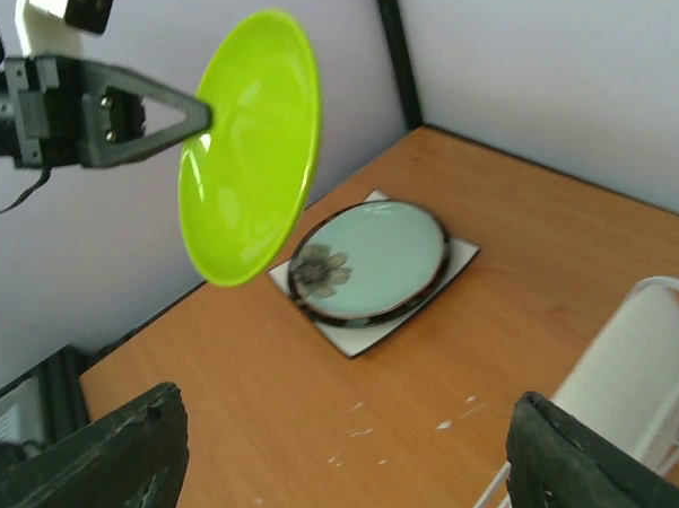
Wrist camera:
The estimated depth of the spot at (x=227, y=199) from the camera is eleven inches.
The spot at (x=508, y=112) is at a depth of twenty-six inches.
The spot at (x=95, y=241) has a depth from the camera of twenty-six inches.
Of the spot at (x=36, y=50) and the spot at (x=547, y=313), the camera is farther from the spot at (x=547, y=313).
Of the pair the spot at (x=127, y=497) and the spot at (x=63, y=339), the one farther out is the spot at (x=63, y=339).
